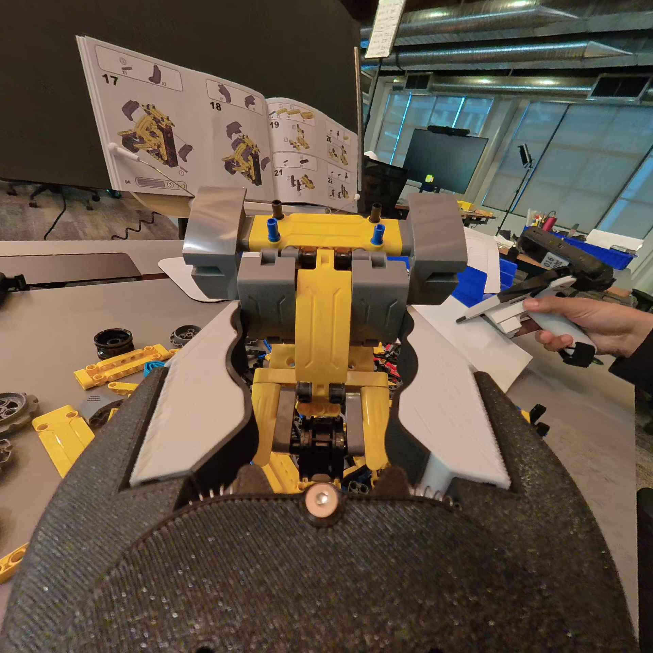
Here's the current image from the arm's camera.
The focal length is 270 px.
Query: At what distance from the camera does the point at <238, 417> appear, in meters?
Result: 0.072 m.
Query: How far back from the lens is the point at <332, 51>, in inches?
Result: 16.3 in.
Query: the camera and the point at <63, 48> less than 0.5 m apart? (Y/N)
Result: Y.
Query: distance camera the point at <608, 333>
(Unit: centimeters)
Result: 34.8 cm.
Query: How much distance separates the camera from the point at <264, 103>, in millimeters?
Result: 350 mm.
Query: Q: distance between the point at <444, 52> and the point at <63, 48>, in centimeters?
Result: 653.3 cm.
